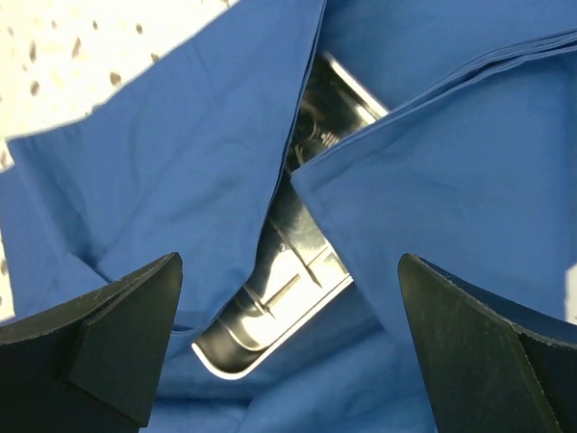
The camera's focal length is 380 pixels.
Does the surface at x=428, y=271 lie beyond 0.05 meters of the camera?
yes
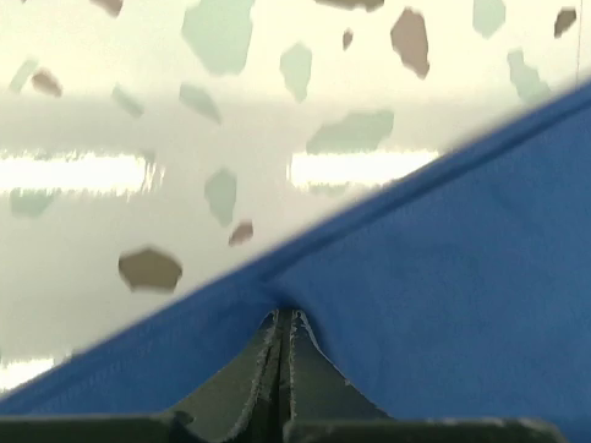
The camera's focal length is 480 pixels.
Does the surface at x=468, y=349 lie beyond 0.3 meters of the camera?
no
